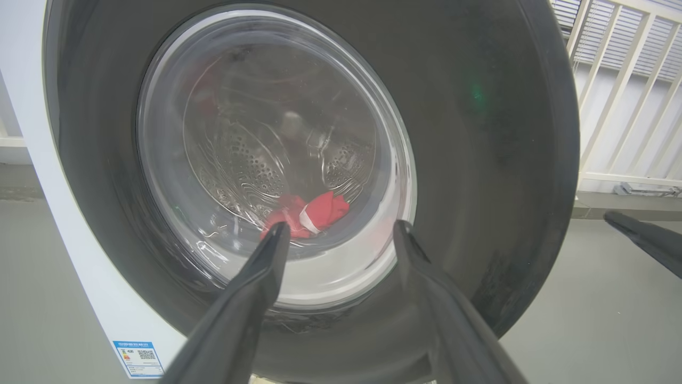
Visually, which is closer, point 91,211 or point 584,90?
point 91,211

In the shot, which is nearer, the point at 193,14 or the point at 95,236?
the point at 193,14

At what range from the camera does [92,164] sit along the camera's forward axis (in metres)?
0.275

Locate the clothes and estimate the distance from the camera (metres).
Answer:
[314, 214], 0.432 metres

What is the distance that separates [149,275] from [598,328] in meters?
1.122

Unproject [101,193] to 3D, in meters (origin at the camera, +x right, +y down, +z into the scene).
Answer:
(-0.283, -0.015, 0.292)

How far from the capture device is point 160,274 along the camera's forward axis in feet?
1.139

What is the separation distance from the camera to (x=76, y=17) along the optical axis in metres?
0.214

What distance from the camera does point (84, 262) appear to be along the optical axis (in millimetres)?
360

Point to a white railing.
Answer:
(628, 80)

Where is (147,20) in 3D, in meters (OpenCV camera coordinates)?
(-0.184, -0.176, 0.230)

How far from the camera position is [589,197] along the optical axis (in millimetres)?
1479

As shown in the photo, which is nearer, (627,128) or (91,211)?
(91,211)

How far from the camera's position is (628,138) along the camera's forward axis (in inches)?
53.96

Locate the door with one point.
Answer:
(479, 133)

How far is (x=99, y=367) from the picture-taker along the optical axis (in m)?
0.518

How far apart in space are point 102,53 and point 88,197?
16.0 centimetres

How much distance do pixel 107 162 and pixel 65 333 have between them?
59.3cm

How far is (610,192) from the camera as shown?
1562mm

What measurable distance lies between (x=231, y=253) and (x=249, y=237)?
3.7cm
